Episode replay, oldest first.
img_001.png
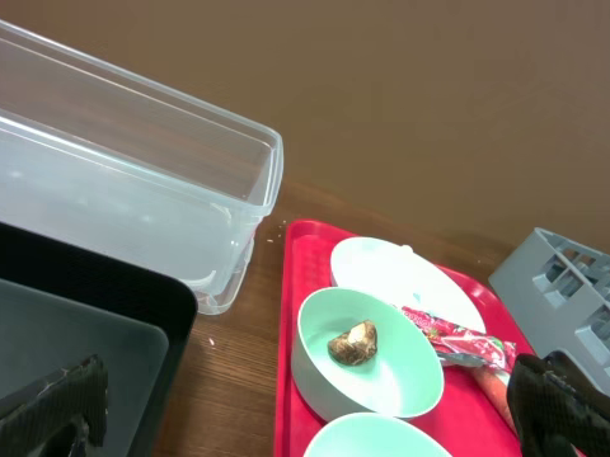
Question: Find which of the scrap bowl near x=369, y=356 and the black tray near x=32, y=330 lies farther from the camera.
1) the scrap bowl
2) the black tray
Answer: 1)

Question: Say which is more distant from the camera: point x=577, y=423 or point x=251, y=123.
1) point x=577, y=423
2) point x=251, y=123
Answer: 2)

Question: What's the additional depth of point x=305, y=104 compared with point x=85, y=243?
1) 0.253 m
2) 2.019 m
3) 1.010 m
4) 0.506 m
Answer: 1)

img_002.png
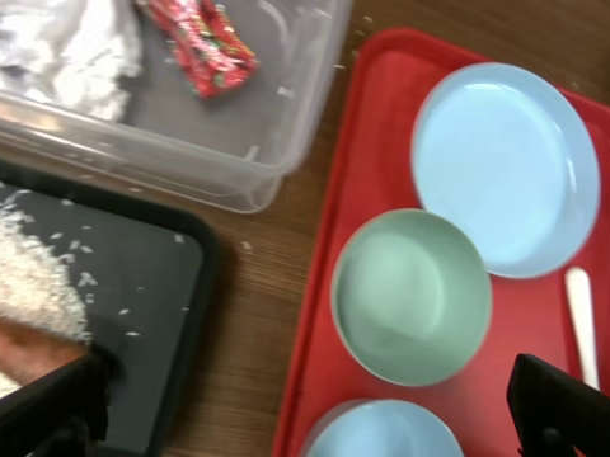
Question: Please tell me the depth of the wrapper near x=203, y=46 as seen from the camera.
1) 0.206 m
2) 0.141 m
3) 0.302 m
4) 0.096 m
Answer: 3)

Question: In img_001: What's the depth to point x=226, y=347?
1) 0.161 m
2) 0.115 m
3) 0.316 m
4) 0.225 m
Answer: 3)

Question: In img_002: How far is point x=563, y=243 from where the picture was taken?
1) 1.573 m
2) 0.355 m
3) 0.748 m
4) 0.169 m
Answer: 2)

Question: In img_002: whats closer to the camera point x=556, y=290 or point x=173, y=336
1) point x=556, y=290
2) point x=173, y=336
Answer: 2)

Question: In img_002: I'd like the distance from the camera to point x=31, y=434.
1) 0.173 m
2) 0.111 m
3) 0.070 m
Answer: 3)

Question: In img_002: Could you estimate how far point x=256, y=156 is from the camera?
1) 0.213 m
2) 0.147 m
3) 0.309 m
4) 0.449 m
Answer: 3)

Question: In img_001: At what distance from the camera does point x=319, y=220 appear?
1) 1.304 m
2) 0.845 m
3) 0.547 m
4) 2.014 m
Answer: 3)

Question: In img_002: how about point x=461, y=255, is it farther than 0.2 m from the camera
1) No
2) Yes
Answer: 2)

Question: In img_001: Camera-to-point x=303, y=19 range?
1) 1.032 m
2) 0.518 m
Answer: 2)

